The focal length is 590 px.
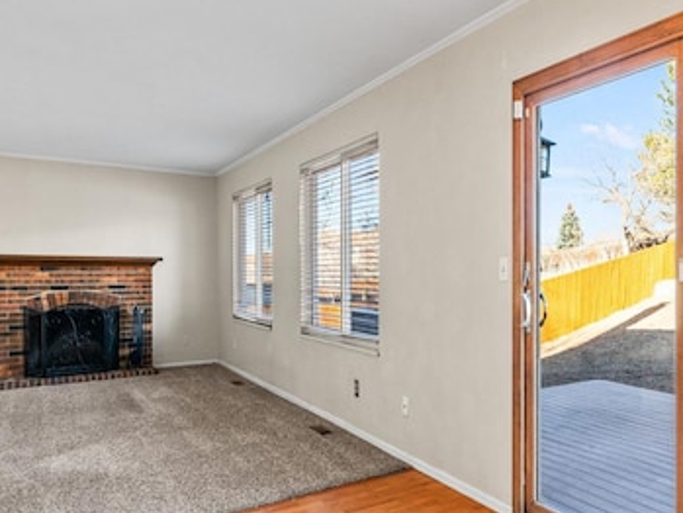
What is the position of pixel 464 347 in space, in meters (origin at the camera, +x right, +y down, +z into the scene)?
(0.67, 0.49, 3.09)

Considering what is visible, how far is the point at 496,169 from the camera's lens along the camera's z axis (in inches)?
113

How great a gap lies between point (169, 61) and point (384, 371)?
2340mm

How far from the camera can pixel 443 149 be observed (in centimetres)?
332

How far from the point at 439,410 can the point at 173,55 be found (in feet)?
8.56

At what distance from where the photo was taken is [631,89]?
2268 millimetres

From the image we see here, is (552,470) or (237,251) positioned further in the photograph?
(237,251)

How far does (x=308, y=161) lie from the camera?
5.14 metres

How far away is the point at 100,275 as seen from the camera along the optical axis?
7.27 m

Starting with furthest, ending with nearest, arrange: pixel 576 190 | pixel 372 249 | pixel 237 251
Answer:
pixel 237 251 > pixel 372 249 > pixel 576 190

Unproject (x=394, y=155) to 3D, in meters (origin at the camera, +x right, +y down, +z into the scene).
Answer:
(0.36, -0.64, 3.82)

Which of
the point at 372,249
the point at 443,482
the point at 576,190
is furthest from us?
the point at 372,249

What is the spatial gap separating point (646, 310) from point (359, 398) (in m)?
2.48

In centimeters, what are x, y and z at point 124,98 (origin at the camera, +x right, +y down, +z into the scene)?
(-154, -114, 477)

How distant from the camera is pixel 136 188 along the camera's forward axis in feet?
24.6

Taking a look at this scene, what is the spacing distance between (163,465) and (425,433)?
5.24ft

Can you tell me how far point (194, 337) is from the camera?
7.67 meters

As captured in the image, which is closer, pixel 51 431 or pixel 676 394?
pixel 676 394

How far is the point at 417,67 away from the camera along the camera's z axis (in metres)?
3.58

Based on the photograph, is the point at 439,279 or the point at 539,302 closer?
the point at 539,302

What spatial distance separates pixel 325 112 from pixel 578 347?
296cm

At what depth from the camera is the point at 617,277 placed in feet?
7.65

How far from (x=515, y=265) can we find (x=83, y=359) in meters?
5.80
